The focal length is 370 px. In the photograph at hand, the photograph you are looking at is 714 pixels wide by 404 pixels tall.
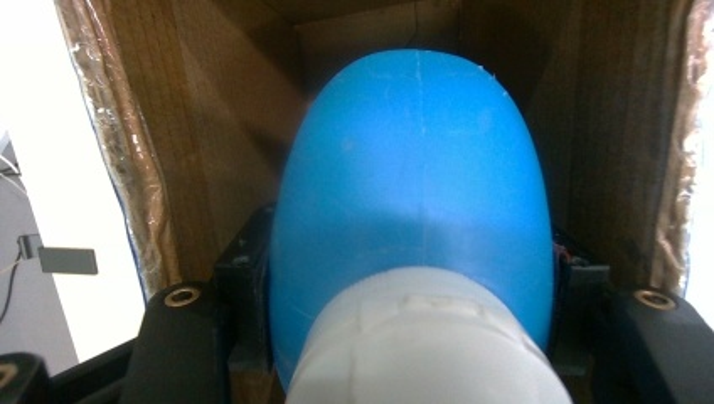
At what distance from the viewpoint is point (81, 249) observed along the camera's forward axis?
0.281 meters

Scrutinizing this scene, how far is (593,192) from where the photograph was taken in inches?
3.48

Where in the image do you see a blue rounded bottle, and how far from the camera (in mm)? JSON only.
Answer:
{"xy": [413, 159], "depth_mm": 70}

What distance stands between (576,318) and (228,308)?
2.83 inches

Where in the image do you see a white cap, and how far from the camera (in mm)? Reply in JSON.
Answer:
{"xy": [421, 345], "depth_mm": 50}

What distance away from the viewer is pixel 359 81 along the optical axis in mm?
78

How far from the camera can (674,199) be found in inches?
2.69

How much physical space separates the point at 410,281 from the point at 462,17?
0.677 feet

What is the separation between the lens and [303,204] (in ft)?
0.250

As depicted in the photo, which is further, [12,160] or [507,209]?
[12,160]

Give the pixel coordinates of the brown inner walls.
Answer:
[219,127]

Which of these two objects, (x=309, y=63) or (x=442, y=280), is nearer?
(x=442, y=280)

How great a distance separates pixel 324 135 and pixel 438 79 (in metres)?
0.026

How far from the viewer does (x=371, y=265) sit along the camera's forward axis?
0.229 feet

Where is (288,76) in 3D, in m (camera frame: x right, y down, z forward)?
(-0.038, -0.070, 0.203)

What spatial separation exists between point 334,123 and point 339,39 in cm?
17.4

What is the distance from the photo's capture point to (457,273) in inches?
2.68

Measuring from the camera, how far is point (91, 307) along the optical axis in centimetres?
29.5

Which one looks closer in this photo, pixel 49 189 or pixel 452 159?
pixel 452 159

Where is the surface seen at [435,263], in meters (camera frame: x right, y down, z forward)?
(0.015, 0.011, 0.068)
